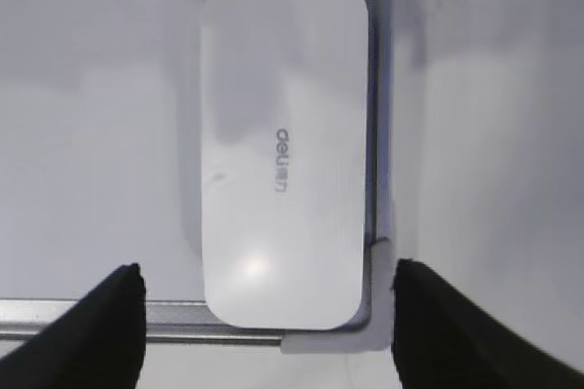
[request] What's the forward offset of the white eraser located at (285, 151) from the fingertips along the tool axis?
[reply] 80 mm
